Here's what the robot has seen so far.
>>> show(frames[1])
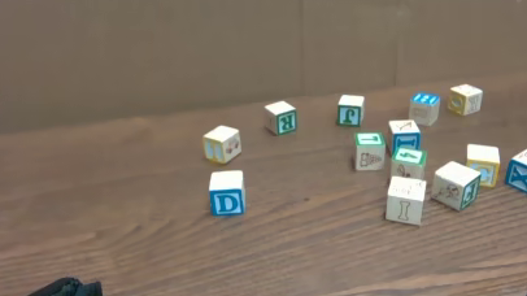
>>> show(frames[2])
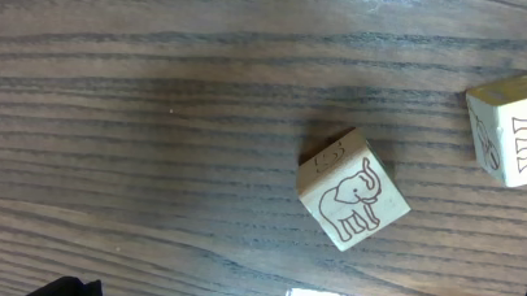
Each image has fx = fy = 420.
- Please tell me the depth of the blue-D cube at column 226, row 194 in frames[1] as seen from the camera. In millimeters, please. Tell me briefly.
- I'd say 387 mm.
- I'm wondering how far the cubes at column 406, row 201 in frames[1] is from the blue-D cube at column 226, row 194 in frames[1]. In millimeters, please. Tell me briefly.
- approx 161 mm
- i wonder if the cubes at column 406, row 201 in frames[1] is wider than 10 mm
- yes
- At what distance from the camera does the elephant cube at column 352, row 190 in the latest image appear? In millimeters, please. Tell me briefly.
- It's 148 mm away.
